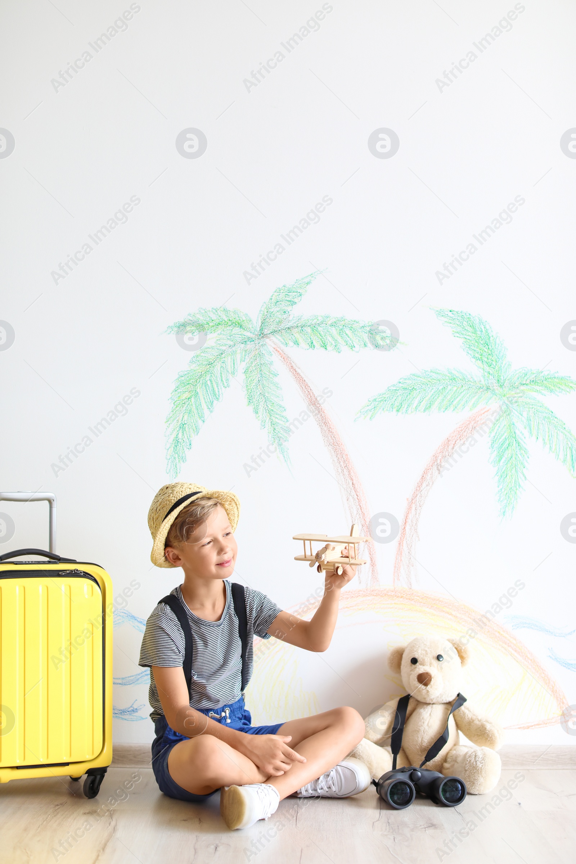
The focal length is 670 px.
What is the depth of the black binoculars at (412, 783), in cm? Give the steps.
Opposite edges: (376, 789), (465, 784)
Actual size ≈ 18.7 cm
Size in the image = √((465 - 376)² + (789 - 784)²) = 89 px
Depth = focal length · actual size / size in the image = 670 · 18.7 / 89 = 140.8 cm
